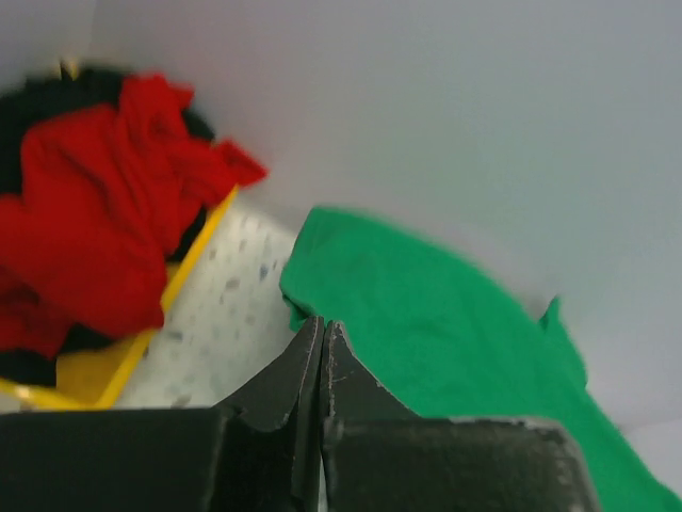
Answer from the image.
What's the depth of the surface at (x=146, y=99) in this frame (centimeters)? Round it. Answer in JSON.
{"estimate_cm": 45}

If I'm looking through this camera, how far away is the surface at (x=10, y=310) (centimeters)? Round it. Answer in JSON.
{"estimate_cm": 31}

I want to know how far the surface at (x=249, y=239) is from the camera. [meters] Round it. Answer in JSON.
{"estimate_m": 0.60}

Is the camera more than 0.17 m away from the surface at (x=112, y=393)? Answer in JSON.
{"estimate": true}

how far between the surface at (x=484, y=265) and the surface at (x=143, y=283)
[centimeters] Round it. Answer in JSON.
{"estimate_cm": 48}

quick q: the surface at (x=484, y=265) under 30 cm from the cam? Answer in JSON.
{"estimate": false}

